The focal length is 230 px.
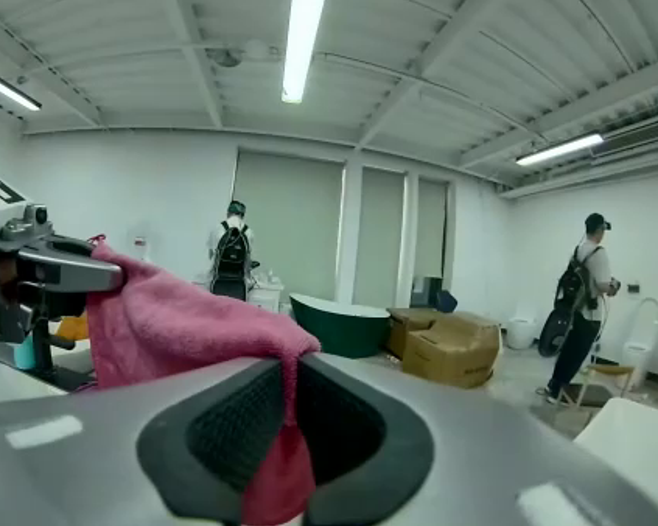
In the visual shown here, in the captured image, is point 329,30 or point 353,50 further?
point 353,50

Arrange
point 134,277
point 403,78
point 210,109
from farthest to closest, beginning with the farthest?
point 210,109 > point 403,78 > point 134,277

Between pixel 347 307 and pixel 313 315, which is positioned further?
pixel 347 307

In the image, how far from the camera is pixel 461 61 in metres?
1.606

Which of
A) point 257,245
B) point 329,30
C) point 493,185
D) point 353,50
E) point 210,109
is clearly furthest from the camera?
point 493,185

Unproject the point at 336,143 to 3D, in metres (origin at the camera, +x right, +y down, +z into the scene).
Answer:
(0.160, -1.815, 3.356)

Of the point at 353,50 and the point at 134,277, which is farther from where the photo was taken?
the point at 353,50

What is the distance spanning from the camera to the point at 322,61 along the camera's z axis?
5.803ft

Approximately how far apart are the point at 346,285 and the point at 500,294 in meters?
3.180

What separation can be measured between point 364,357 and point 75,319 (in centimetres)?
326.6

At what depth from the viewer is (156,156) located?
2626 mm

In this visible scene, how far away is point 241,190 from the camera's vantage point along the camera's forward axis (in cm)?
312.3

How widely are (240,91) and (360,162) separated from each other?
6.641 ft

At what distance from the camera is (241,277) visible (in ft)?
7.097

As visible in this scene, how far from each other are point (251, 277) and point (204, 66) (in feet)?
7.429

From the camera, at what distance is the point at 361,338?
9.516 ft

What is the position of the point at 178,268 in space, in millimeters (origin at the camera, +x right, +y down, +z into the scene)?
(-2060, 112, 2832)

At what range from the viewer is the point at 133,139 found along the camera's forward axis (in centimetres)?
248.0

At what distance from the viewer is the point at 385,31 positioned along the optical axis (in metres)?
1.388

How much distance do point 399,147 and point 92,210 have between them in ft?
15.643

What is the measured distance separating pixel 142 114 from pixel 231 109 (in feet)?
4.564

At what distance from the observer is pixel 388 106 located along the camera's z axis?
228.3 cm

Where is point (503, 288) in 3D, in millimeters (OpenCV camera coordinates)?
(3415, 553, 4233)
